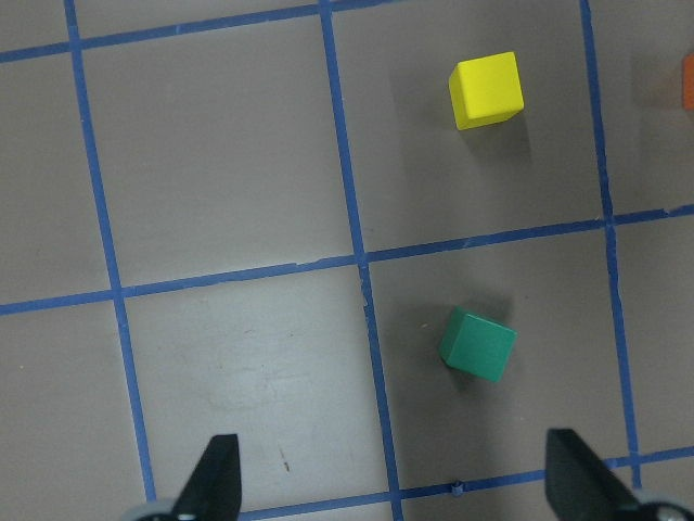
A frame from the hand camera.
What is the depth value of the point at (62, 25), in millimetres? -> 476 mm
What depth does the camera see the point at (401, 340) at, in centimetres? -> 49.4 cm
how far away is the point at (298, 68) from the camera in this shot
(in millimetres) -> 479 mm
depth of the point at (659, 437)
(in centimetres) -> 49.9 cm
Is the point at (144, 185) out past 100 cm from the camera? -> no
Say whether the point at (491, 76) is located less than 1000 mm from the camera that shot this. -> yes
